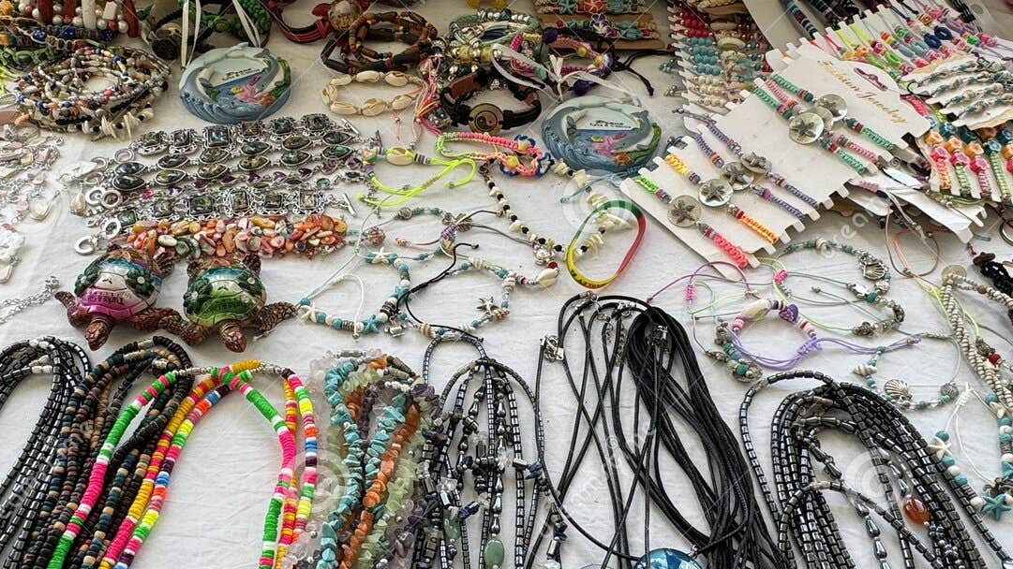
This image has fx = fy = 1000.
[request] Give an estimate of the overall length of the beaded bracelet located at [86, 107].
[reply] Maybe 9.4 cm.
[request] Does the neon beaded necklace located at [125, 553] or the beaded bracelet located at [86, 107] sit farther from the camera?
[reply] It would be the beaded bracelet.
